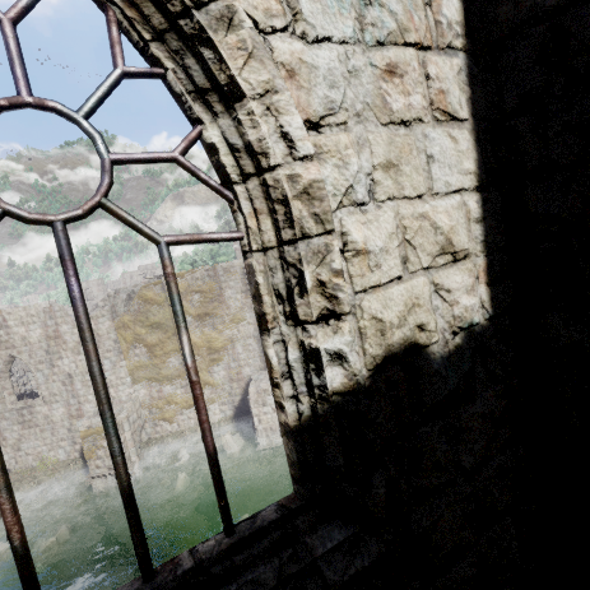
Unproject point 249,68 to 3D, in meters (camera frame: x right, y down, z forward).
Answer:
(-0.19, -0.95, 1.74)

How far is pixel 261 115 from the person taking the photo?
179cm

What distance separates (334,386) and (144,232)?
1085 millimetres

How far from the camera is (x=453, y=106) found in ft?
8.00

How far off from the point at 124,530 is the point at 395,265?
2176cm

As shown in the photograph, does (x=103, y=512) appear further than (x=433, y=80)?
Yes

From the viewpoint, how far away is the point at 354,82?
2.07m

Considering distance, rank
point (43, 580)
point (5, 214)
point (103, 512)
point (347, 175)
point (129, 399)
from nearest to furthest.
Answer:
point (5, 214) → point (347, 175) → point (43, 580) → point (103, 512) → point (129, 399)

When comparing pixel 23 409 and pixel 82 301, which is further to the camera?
pixel 23 409

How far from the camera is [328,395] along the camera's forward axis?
1.89 meters

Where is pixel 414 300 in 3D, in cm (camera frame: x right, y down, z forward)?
(67, 3, 222)

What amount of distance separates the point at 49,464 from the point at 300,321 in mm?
29919

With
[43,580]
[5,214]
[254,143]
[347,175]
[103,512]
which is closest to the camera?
[5,214]

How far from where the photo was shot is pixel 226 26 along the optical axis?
5.55 ft

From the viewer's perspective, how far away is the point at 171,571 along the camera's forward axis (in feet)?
5.67

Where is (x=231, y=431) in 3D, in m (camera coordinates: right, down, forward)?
(-3.69, 8.13, 24.35)

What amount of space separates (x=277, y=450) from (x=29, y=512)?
43.8 feet

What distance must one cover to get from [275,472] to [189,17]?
67.6 feet

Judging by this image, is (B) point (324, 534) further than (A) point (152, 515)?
No

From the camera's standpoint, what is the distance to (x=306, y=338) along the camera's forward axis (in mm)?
1897

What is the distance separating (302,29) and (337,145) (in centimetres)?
54

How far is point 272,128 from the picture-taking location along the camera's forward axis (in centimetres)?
180

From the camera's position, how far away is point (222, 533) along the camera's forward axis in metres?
1.91
